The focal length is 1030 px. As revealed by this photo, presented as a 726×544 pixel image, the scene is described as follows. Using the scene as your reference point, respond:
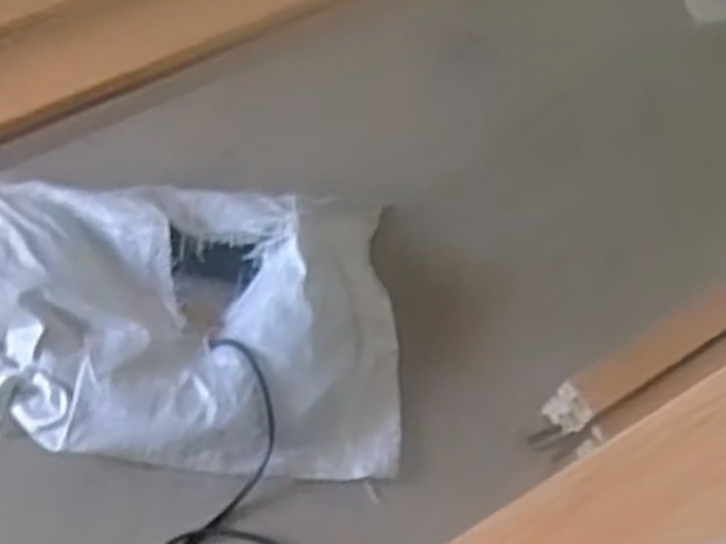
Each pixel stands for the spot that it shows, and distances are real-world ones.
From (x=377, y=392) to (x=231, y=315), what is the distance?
22.6 centimetres

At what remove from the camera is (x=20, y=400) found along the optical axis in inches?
52.29

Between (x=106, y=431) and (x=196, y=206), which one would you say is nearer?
(x=106, y=431)

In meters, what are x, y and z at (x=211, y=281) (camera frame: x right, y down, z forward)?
(-0.213, 0.014, 1.445)

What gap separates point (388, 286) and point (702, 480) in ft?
3.75

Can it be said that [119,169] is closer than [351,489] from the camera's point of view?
No

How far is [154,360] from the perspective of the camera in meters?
1.35

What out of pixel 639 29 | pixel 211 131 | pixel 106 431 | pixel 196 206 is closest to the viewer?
pixel 106 431

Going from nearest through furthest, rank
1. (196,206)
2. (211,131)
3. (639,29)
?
(196,206) → (211,131) → (639,29)

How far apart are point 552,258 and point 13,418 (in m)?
0.86

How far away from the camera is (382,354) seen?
4.707ft

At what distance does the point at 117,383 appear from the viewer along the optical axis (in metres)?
1.32

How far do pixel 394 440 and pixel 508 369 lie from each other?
0.643 ft

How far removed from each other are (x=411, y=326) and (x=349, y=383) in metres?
0.13

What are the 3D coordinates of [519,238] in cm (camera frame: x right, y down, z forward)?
(25.1, -5.3, 167.2)

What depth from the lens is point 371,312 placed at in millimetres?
1447

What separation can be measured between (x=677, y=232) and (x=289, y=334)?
2.236 ft

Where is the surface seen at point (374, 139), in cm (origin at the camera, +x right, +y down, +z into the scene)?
(1.8, -21.4, 166.3)

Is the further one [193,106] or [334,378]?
[193,106]

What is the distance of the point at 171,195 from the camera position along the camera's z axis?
4.822 ft

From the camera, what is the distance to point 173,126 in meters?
1.58

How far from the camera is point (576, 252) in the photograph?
1.67 metres

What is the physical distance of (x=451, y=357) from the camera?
1458 millimetres
